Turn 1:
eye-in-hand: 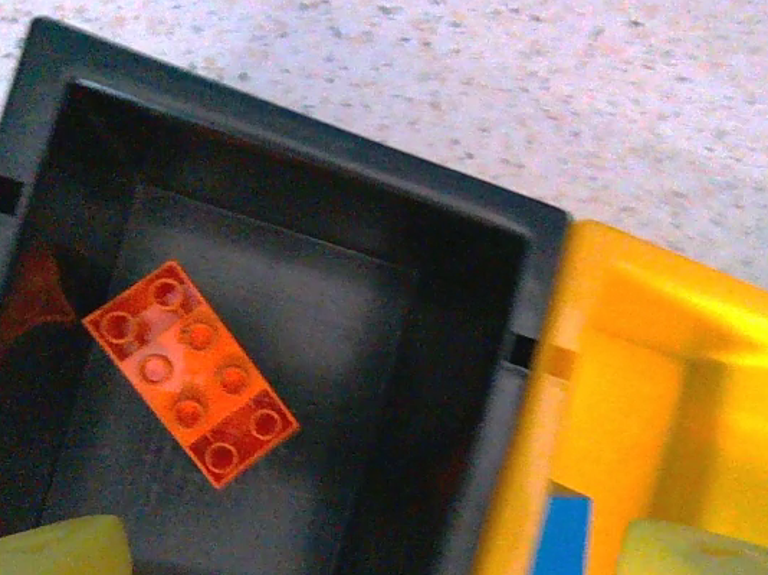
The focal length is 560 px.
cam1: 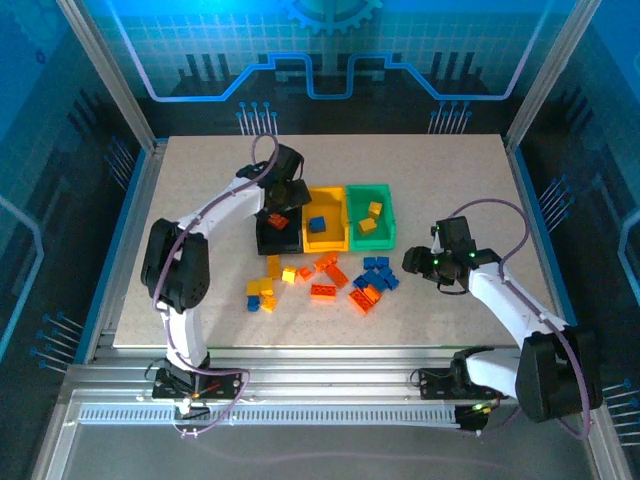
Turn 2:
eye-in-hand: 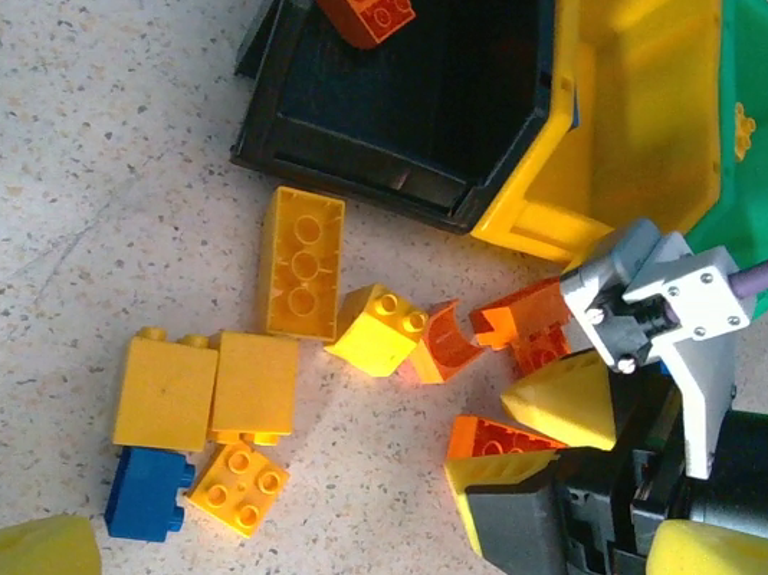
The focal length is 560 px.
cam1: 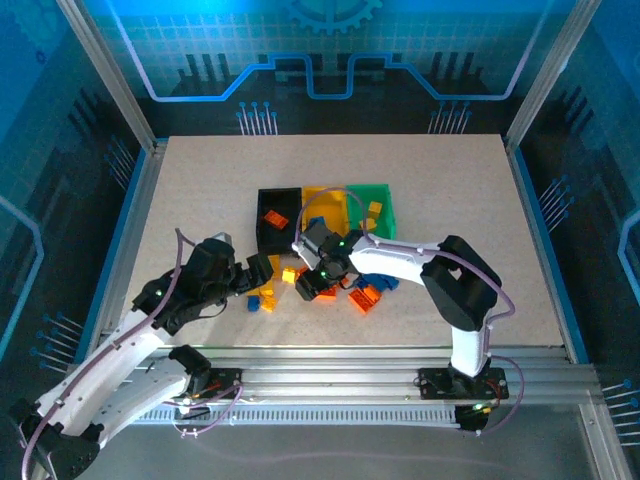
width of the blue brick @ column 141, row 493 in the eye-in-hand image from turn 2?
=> 2.3 cm
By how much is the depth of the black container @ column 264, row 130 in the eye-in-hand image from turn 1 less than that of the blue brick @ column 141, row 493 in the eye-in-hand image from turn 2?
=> 8.1 cm
